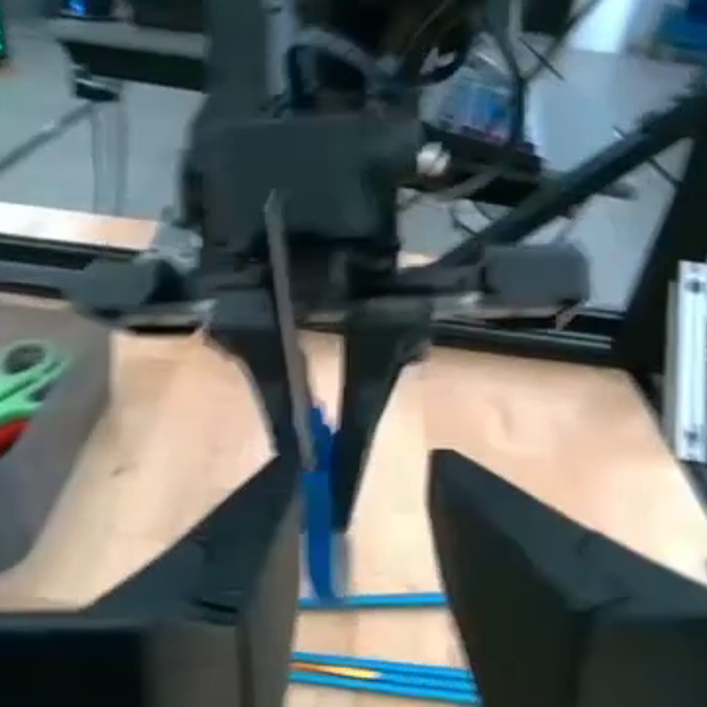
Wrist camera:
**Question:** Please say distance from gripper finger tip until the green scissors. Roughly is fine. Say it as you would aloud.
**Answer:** Thirty-nine centimetres

